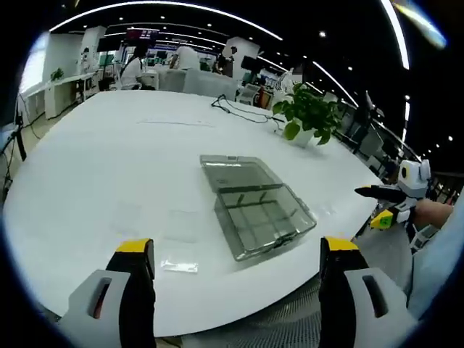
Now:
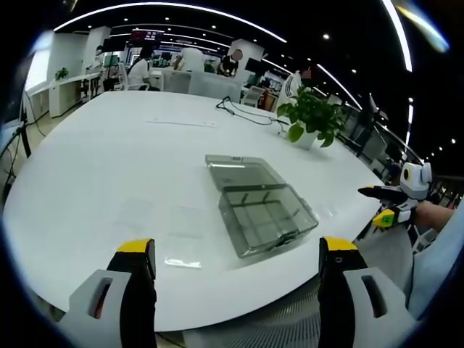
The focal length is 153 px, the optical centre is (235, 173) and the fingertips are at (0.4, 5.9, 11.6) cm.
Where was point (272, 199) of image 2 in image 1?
[269, 199]
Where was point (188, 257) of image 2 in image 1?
[184, 261]
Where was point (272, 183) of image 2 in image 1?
[269, 183]
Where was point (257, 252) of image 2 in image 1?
[254, 255]
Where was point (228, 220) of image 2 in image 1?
[224, 222]
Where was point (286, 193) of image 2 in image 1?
[282, 192]
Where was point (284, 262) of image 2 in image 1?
[282, 263]
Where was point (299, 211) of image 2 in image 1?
[296, 211]
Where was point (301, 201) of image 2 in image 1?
[299, 201]
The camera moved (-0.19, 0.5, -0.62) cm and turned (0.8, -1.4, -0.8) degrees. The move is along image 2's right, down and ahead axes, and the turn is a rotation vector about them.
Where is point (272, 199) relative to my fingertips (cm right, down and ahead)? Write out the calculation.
Match in image 1: (269, 199)
Lens distortion: small
Without the rotation = (269, 199) rotated by (-0.8, 1.4, 0.8) degrees = (273, 202)
Disparity in y = 202 - 199 = 3 px, too small to triangulate
Estimated depth ≈ 32.4 cm
Right of the camera ≈ 8.1 cm
Down from the camera ≈ 5.6 cm
Offset = (right, down, depth) - fingertips = (8.1, 5.6, 32.4) - (0.4, 5.9, 11.6) = (7.7, -0.3, 20.8) cm
Is that point where the fingertips would close? no
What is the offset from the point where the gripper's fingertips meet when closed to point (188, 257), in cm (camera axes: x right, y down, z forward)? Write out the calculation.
Match in image 1: (184, 261)
Lens distortion: too large to triangulate
Estimated depth ≈ 18.2 cm
Right of the camera ≈ -6.6 cm
Down from the camera ≈ 11.8 cm
Offset = (right, down, depth) - fingertips = (-6.6, 11.8, 18.2) - (0.4, 5.9, 11.6) = (-7.0, 5.9, 6.6) cm
Is that point where the fingertips would close? no
